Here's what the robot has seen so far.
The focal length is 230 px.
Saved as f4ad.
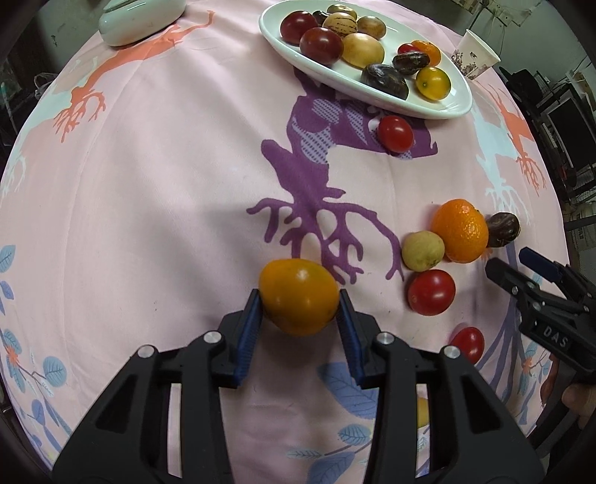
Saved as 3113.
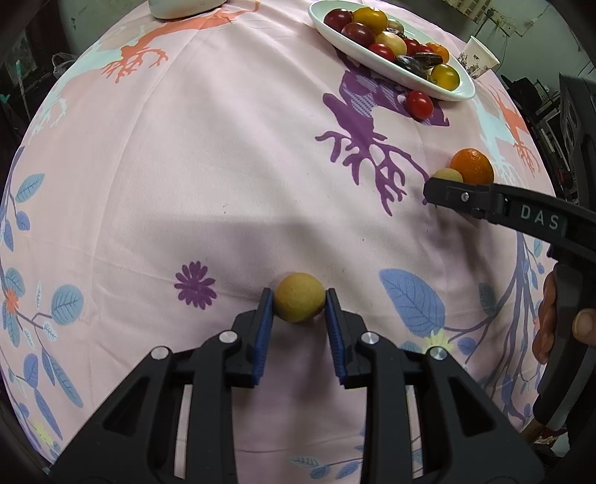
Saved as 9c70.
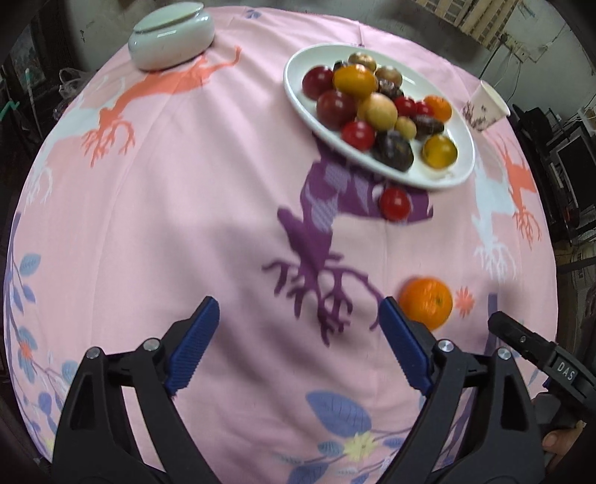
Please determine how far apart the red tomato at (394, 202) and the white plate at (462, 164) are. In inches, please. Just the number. 5.3
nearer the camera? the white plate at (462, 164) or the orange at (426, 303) orange
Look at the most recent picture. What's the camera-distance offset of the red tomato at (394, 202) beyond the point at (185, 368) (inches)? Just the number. 4.5
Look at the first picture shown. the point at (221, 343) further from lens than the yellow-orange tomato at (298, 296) no
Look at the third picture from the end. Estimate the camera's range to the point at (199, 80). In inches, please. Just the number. 6.0
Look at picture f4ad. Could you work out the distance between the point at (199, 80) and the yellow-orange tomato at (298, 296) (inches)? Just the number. 7.6
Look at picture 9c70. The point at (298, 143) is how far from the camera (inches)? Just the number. 8.1
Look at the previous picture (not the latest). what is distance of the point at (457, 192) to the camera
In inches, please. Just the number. 4.8
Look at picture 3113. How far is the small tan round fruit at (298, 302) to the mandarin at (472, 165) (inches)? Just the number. 7.1
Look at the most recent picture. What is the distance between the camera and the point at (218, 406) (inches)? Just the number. 5.2
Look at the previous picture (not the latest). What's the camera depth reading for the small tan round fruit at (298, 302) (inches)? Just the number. 4.3
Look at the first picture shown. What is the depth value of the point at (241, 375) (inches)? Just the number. 2.6
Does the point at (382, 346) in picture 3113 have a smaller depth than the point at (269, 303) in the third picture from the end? yes
